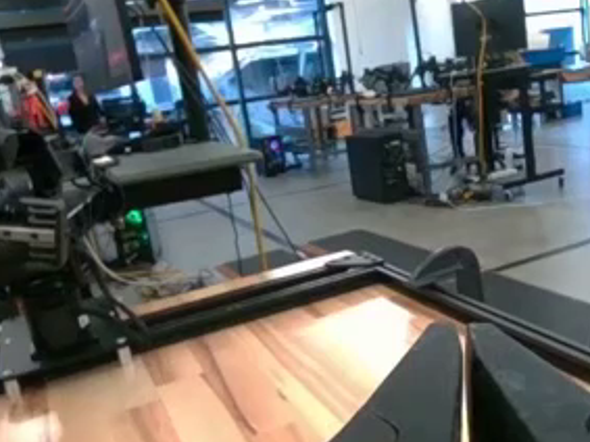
Prompt: Okay, the point at (288, 180) versus the point at (420, 144): which one's closer to the camera? Tell me briefly.
Response: The point at (420, 144), I think.

Prompt: distance between the point at (286, 136) and the point at (420, 144)? Answer in a sentence.
Response: It's about 1.37 metres.

Prompt: How long would a straight line from the point at (313, 211) to the point at (395, 9) be? Answer in a sentence.
Response: It comes to 2.02 metres.

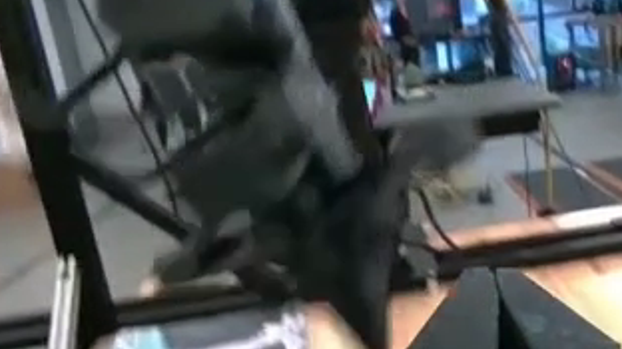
Prompt: Okay, the point at (66, 334) versus the point at (505, 204): which one's closer to the camera? Tell me briefly.
Response: The point at (66, 334), I think.

Prompt: distance between the point at (329, 30) and the point at (66, 334)? Answer in a sentence.
Response: It's about 0.48 metres.

Prompt: How long would a straight line from the point at (597, 268) to the point at (487, 330) be? Answer in a sentence.
Response: It comes to 0.76 metres.

